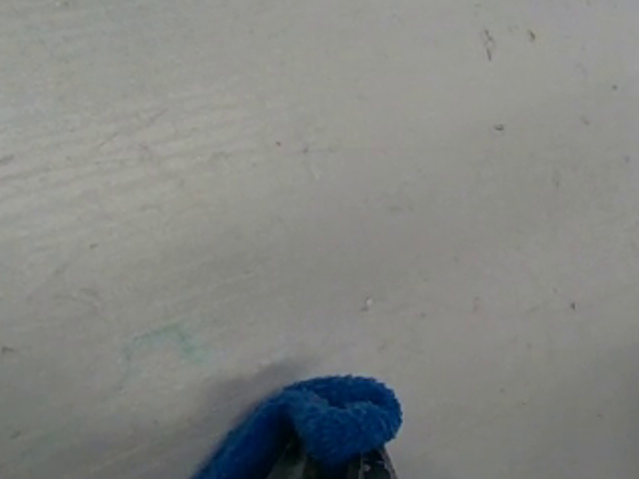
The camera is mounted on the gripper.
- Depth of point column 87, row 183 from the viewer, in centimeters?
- 14.0 centimeters
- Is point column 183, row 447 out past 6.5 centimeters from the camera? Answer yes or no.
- Yes
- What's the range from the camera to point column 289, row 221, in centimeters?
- 15.9 centimeters
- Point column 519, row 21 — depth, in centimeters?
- 19.6 centimeters
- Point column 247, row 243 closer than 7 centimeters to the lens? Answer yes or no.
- No
